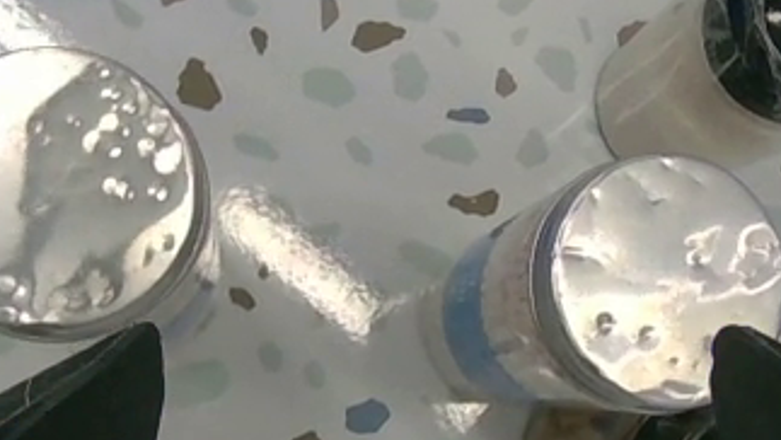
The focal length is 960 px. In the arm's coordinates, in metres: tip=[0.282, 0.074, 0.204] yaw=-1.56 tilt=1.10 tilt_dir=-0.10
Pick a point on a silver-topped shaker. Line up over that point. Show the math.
Silver-topped shaker: pixel (51, 184)
Where the gripper would land: (324, 399)
Error right in the picture ≈ -0.068 m
Error up in the picture ≈ 0.034 m
Picture right, in the arm's axes = (cos(yaw), sin(yaw)) = (cos(-1.56), sin(-1.56)) = (0.011, -1.000)
Picture up, in the arm's axes = (-sin(yaw), cos(yaw)) = (1.000, 0.011)
Move = error right * picture right + error up * picture up = -0.068 * (0.011, -1.000) + 0.034 * (1.000, 0.011) = (0.033, 0.068) m
New position = tip + move = (0.282, 0.074) + (0.033, 0.068) = (0.315, 0.142) m
Distance to move = sqrt(0.033^2 + 0.068^2) = 0.076 m
Lined up to begin with (within 0.02 m)? 0.076 >= 0.02, so no
